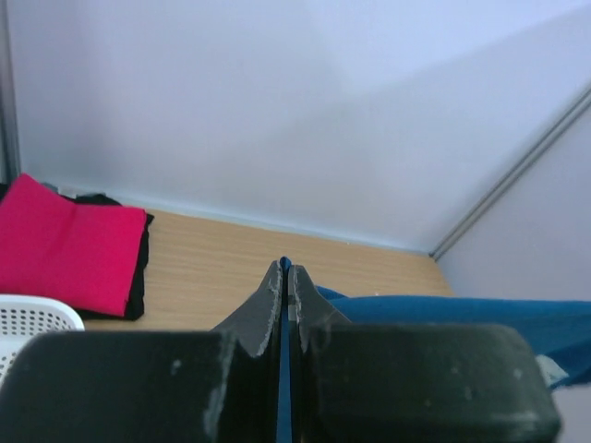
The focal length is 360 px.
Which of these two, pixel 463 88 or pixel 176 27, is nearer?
pixel 176 27

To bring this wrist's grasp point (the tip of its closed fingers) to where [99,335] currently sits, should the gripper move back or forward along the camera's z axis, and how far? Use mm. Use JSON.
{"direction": "back", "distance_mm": 116}

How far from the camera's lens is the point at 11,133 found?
69.7cm

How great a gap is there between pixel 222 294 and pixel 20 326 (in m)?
0.343

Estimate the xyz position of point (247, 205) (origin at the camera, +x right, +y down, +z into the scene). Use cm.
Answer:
(-12.7, -4.7, 95.0)

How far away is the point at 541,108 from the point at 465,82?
246 mm

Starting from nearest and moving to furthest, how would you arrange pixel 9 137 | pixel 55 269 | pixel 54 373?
pixel 54 373 < pixel 55 269 < pixel 9 137

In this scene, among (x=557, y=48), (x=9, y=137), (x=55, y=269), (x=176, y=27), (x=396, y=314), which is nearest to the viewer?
(x=396, y=314)

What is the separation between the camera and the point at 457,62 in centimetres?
76.2

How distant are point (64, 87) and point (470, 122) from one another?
2.895ft

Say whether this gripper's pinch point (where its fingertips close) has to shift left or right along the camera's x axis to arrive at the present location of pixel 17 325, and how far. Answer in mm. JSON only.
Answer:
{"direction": "left", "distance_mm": 412}

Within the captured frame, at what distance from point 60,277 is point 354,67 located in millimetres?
656

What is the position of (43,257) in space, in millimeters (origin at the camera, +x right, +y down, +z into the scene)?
(-404, 55, 574)

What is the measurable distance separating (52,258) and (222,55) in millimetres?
461

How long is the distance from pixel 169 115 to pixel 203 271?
0.334 metres

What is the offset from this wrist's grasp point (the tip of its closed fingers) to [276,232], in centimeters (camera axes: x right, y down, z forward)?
(-5.0, 0.5, 82.7)

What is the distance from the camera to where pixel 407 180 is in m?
0.982

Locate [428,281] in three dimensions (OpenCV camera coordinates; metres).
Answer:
(0.400, 0.175, 1.099)

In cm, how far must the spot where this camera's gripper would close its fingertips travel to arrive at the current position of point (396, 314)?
6.8

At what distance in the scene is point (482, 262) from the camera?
42.19 inches

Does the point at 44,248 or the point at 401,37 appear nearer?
the point at 44,248

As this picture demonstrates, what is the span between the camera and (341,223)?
1061 millimetres

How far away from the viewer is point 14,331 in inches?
21.17

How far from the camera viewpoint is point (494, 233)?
1054 millimetres

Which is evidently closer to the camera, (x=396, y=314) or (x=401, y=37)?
(x=396, y=314)

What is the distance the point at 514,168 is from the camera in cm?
100.6

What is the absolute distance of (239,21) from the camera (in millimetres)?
638
